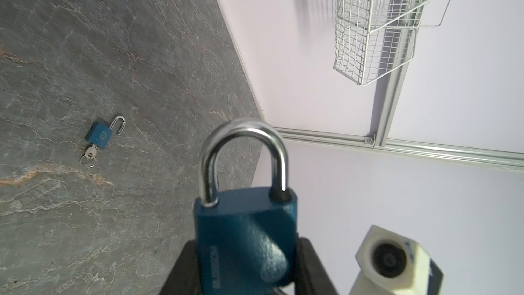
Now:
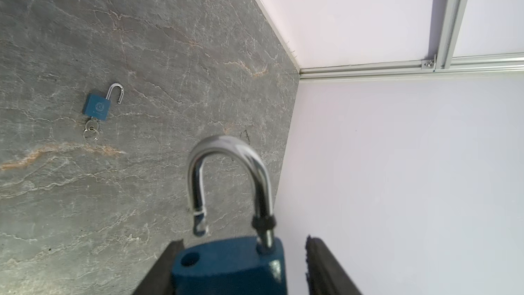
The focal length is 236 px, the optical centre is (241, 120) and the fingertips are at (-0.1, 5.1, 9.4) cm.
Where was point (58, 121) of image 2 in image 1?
[61, 144]
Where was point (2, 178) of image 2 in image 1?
out of view
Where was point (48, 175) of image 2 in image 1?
[37, 197]
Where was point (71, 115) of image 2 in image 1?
[74, 139]
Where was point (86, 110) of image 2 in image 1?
[90, 136]
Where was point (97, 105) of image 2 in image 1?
[102, 133]
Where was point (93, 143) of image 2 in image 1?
[86, 170]
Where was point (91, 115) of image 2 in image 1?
[92, 142]
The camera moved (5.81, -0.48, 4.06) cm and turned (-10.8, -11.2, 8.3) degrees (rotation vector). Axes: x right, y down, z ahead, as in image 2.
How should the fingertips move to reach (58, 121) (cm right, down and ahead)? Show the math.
Match in image 1: (61, 144)
Lens distortion: small
Without the rotation = (61, 144) rotated by (10.8, 11.2, -8.3) degrees = (128, 119)
Disparity in x = 128 − 58 = 70 px
Pixels from centre = 128 − 241 = -113 px
Depth = (focal length × move right − pixels from centre × move ahead) ÷ disparity = (236 × 5.81 − (-113) × 4.06) ÷ 70 = (1371.16 − (-458.78)) ÷ 70 = 1829.94 ÷ 70 = 26.1 cm
Right of the camera ≈ -20.4 cm
Down from the camera ≈ 0.1 cm
Offset = (right, down, depth) − fingertips = (-20.4, 0.1, 26.1) − (-0.1, 5.1, 9.4) = (-20.3, -5.0, 16.7) cm
Would the fingertips close on that exact spot? no
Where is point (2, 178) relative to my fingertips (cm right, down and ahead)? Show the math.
Match in image 1: out of view, so can't triangulate
Depth by eye ≈ 22.6 cm
Right of the camera ≈ -23.0 cm
Down from the camera ≈ 5.1 cm
Offset = (right, down, depth) − fingertips = (-23.0, 5.1, 22.6) − (-0.1, 5.1, 9.4) = (-22.9, 0.0, 13.2) cm
Would the fingertips close on that exact spot? no
